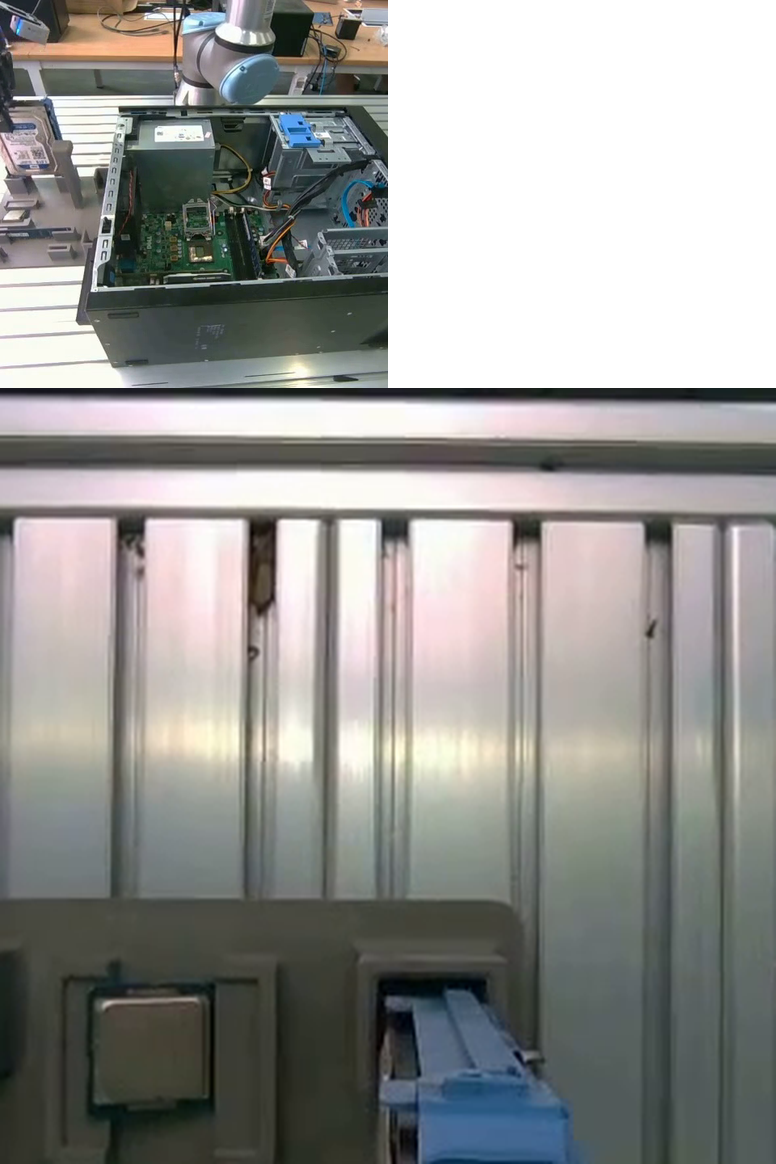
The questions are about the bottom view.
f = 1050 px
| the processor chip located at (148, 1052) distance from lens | 29.3cm |
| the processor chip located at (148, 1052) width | 3.3cm |
